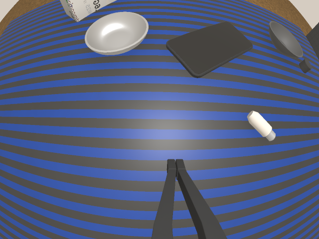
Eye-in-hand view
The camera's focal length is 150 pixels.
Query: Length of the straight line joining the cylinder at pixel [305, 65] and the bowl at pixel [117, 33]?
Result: 39.5 cm.
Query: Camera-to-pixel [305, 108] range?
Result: 18.5 cm.
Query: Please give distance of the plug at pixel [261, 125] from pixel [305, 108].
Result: 16.5 cm.
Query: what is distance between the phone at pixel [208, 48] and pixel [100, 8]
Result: 23.0 cm.
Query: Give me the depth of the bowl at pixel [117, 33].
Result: 19.7 cm.
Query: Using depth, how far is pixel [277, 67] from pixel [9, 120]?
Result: 48.8 cm.
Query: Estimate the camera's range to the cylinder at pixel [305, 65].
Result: 19.8 cm.
